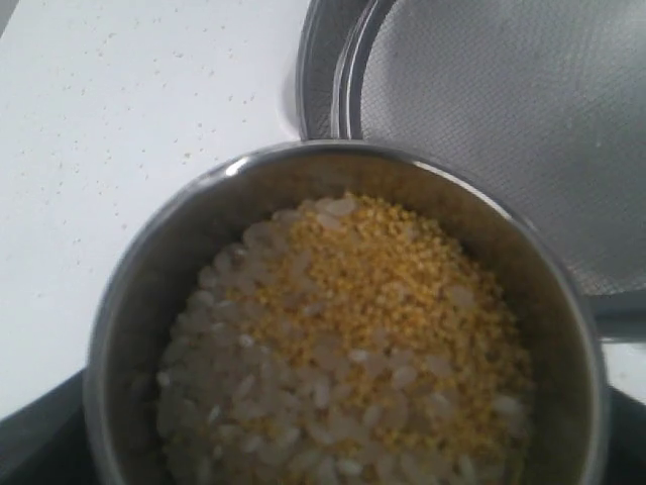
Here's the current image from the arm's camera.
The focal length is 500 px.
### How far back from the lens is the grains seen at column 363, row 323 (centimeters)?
It's roughly 8.0 centimeters from the lens.

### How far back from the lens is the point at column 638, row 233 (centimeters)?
It's roughly 19.4 centimeters from the lens.

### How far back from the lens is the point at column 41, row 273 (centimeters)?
It's roughly 38.4 centimeters from the lens.

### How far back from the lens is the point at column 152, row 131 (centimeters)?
It's roughly 33.7 centimeters from the lens.

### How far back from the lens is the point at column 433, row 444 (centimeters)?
It's roughly 6.8 centimeters from the lens.

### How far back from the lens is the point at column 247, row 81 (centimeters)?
It's roughly 30.2 centimeters from the lens.

